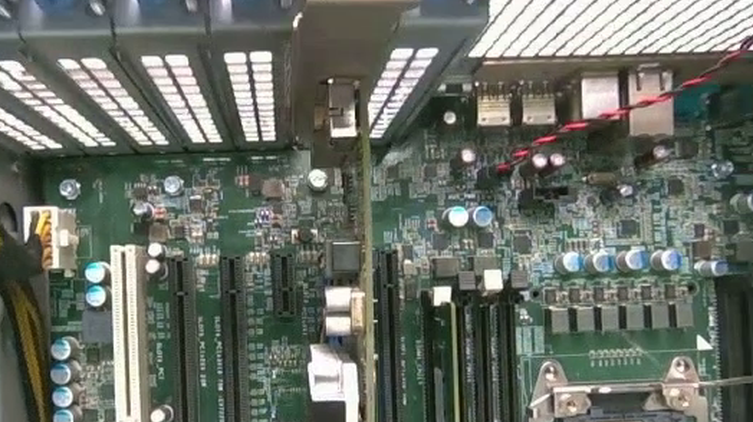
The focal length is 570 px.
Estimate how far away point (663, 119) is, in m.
0.206
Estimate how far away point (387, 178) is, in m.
0.233
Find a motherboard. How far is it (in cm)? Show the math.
Position in the image: (548, 307)
Endpoints: (51, 280), (718, 332)
Apparent size = √((718 - 51)² + (332 - 280)²) = 669 px
Physical size ≈ 27.8 cm
Distance = focal length · physical size / apparent size = 570 · 27.8 / 669 = 23.7 cm
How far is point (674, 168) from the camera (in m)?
0.236
